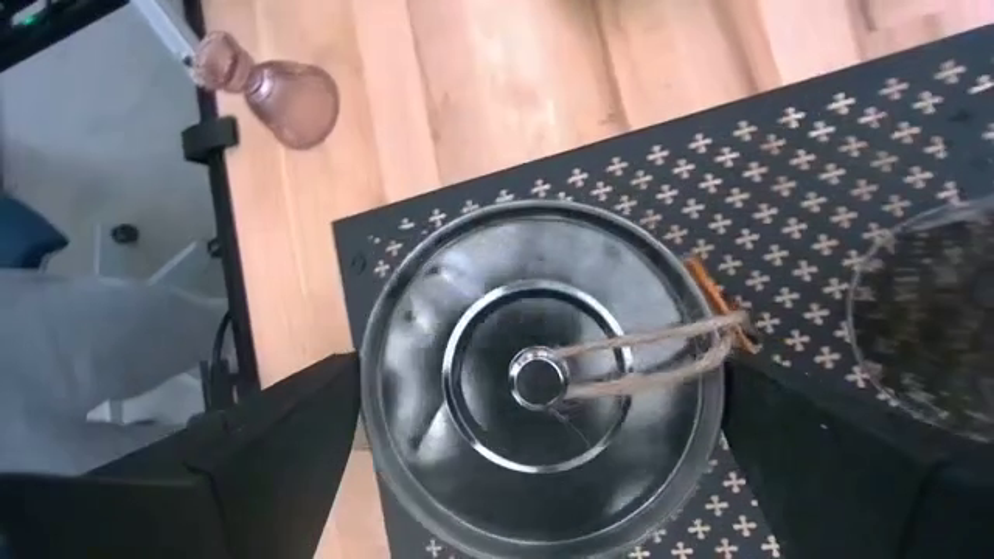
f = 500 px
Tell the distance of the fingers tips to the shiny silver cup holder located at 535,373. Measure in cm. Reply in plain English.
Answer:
Straight-line range from the fingertips to the shiny silver cup holder located at 535,373: 0.5 cm.
